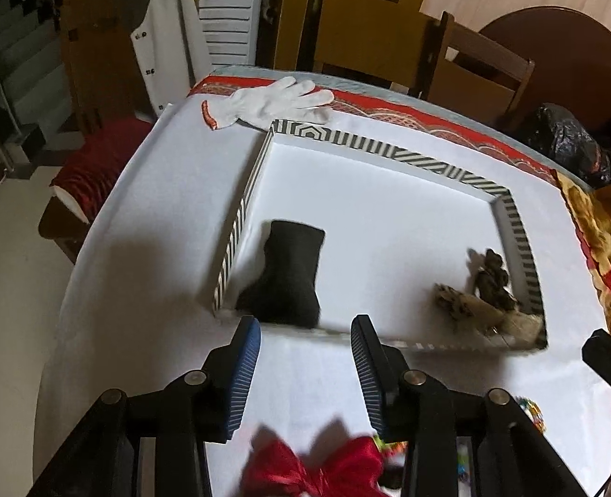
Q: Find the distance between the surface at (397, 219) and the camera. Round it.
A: 12 in
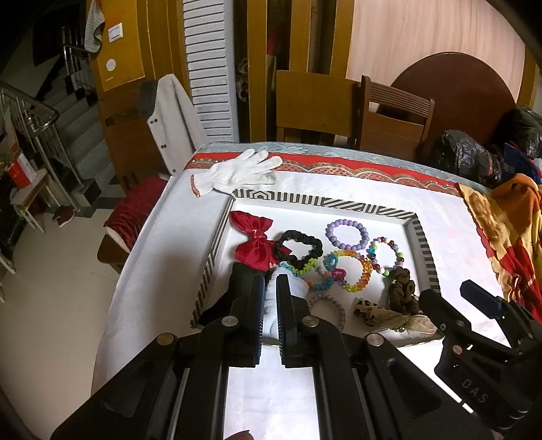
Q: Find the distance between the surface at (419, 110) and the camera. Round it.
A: 25 in
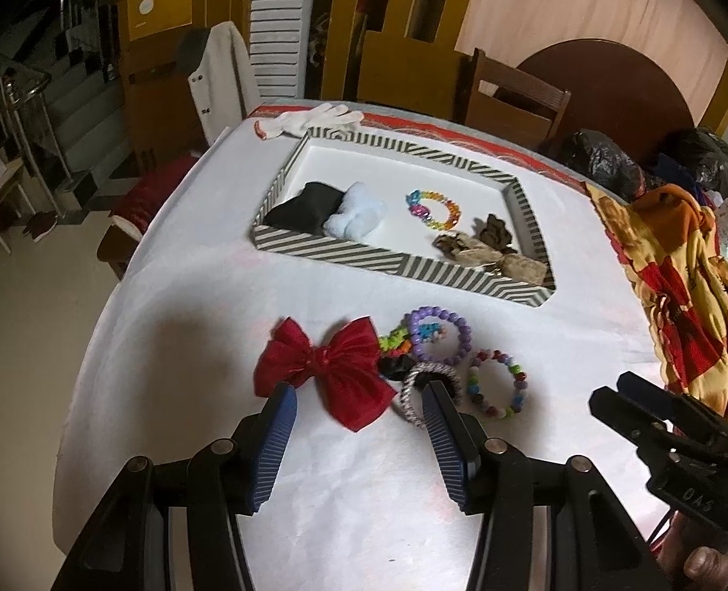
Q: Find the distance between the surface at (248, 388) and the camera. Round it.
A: 9 in
